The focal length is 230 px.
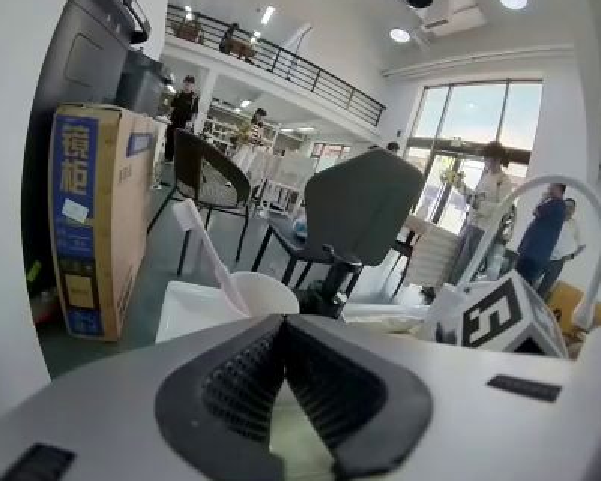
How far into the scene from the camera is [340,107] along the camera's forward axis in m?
4.854

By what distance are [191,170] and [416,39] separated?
19.618ft

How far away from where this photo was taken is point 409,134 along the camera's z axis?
495.5 cm

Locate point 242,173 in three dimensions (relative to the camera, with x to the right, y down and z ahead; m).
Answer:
(-0.257, -0.297, 0.960)

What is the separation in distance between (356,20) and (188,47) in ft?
13.225

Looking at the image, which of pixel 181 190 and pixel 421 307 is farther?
pixel 181 190

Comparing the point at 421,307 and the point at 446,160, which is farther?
the point at 446,160

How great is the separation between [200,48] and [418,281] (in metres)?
5.256

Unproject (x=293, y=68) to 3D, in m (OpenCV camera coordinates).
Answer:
(-0.077, -3.904, 4.316)

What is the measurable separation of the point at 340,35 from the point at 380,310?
628.1 cm

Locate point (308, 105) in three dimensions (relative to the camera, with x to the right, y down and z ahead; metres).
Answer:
(0.240, -3.043, 4.636)

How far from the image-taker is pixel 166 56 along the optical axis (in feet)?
10.540

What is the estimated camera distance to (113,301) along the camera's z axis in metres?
0.497

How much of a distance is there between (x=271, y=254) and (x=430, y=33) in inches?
234.20

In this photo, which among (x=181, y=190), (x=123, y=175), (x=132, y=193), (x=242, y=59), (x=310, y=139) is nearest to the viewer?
(x=123, y=175)

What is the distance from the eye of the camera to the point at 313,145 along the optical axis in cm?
612.9

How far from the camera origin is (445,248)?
1.787 metres

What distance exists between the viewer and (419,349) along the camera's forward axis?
74 mm

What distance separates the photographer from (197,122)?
383.1cm

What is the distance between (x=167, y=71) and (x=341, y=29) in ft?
17.698

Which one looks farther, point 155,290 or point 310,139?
point 310,139

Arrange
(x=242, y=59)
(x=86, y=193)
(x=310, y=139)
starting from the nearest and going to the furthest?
(x=86, y=193) < (x=242, y=59) < (x=310, y=139)

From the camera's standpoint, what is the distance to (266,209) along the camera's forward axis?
110.16 inches
